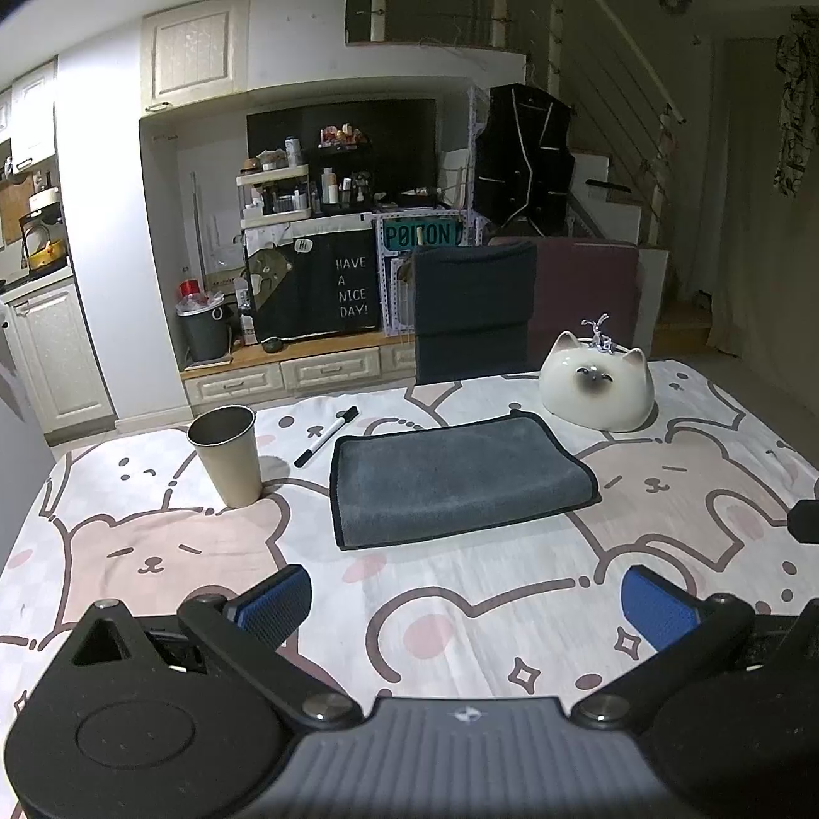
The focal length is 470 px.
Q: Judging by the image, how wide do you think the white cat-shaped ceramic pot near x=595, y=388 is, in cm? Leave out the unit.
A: 17.3
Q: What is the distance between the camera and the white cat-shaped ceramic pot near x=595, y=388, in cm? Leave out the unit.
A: 63.3
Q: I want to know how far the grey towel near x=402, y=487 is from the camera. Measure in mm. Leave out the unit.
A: 541
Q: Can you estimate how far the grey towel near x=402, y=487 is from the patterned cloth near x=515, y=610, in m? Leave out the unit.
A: 0.199
